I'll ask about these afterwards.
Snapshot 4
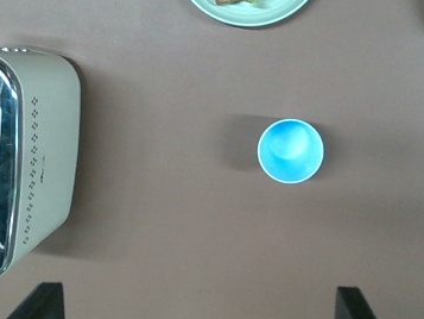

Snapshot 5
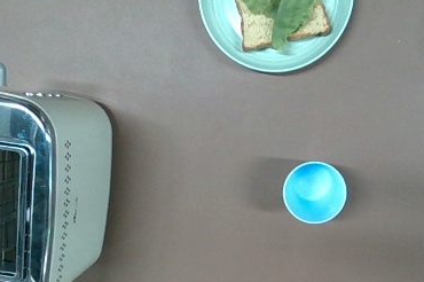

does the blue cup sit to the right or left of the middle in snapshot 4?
right
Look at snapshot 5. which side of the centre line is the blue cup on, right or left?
right
